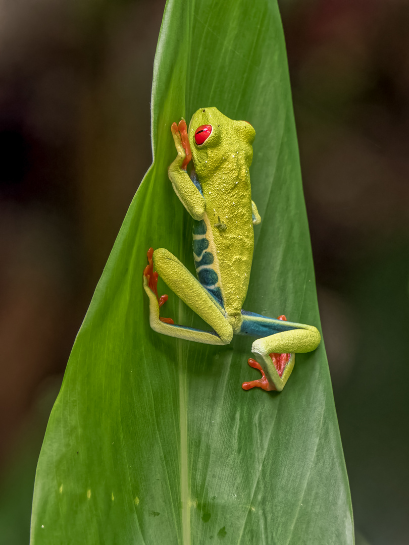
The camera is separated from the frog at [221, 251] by 10.7 centimetres.
